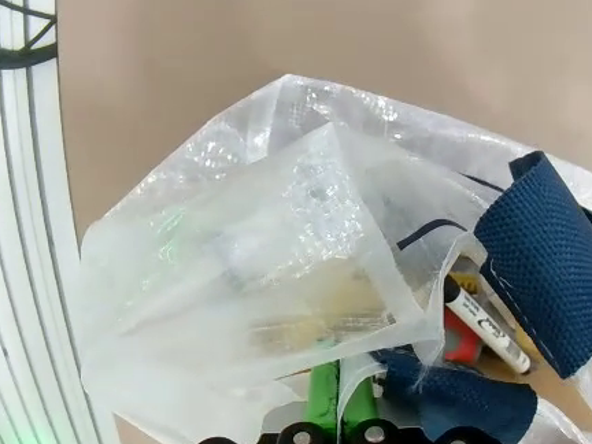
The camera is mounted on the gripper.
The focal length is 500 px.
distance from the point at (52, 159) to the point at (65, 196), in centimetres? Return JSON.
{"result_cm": 3.7}
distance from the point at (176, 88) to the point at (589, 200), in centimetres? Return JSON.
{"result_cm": 27.7}
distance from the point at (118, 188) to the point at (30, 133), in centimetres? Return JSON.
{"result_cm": 19.7}
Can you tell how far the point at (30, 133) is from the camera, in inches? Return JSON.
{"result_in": 16.1}
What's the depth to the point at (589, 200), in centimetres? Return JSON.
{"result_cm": 30.3}
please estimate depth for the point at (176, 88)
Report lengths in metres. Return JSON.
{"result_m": 0.264}
